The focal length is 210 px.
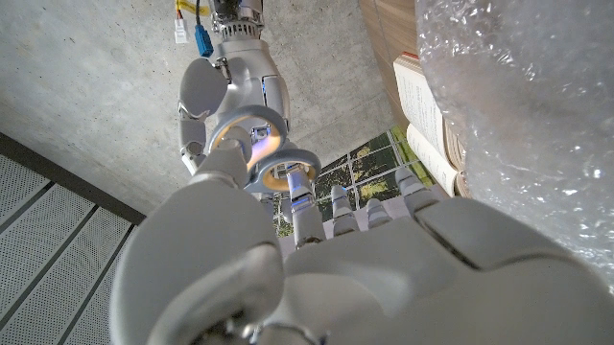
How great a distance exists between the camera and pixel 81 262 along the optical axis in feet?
3.41

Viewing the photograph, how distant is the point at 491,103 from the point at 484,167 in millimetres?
43

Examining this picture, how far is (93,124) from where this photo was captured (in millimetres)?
955

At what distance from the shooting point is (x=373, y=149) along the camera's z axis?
0.98 meters

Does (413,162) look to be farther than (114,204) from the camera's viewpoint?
No

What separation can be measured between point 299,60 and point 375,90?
1.118ft

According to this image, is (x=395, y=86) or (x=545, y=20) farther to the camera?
(x=395, y=86)

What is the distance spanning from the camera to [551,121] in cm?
13.2

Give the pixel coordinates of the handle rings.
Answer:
[261, 144]

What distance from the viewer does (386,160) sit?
89.8 centimetres

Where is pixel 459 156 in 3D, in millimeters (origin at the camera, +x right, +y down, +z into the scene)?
(257, -32, 351)

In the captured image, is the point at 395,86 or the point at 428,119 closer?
the point at 428,119

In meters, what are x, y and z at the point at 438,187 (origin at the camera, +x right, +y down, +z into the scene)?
(0.449, 0.029, 0.702)

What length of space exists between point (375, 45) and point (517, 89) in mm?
700

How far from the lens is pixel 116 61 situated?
0.80 m

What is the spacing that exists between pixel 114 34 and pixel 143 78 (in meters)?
0.14

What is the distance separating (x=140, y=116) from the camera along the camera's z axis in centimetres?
93.9

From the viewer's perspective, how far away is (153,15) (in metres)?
0.71
